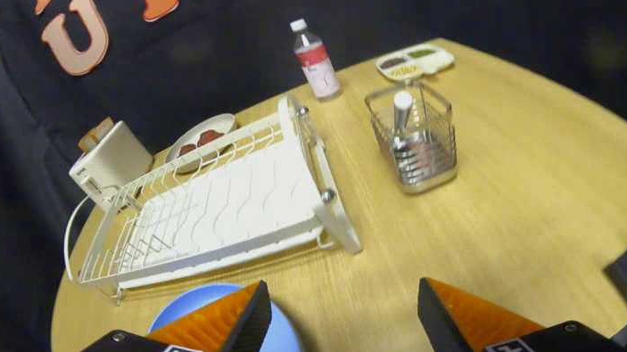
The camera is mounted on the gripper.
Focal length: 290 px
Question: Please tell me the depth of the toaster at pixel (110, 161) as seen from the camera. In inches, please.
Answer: Roughly 21.1 in.

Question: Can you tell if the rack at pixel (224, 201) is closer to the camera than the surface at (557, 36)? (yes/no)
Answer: yes

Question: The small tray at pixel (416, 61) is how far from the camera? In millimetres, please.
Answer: It's roughly 542 mm from the lens.

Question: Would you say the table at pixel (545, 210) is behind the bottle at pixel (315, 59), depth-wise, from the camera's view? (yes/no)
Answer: no

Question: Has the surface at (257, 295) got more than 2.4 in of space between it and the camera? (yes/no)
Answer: yes

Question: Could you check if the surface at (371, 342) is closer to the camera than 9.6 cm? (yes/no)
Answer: no

